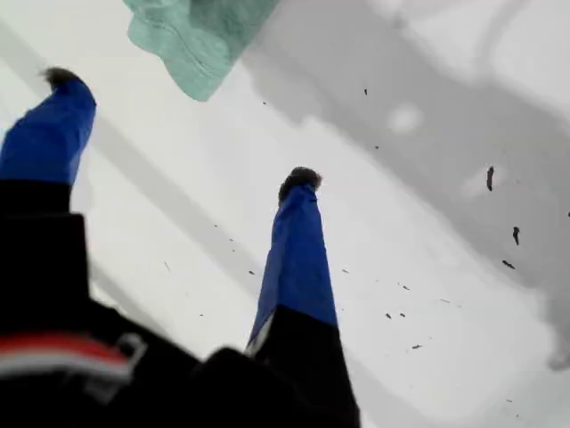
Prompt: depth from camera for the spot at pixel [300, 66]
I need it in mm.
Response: Approx. 172 mm.

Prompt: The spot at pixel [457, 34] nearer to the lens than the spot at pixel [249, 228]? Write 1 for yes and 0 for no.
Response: 1

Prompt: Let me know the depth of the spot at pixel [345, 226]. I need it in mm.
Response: Approx. 210 mm.

